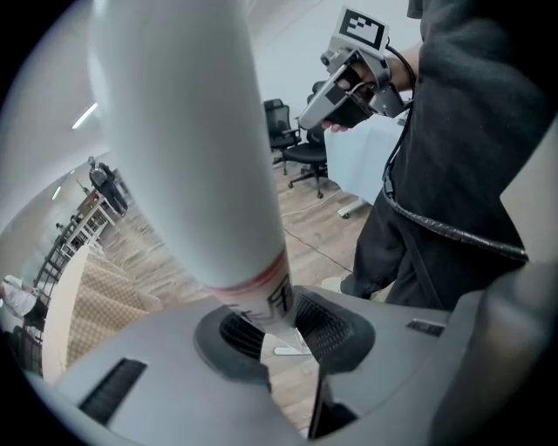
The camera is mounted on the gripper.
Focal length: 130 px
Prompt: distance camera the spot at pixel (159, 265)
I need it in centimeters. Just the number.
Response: 103.5

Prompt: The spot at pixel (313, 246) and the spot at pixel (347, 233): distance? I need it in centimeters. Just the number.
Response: 31.6

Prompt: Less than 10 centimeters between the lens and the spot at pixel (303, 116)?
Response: No

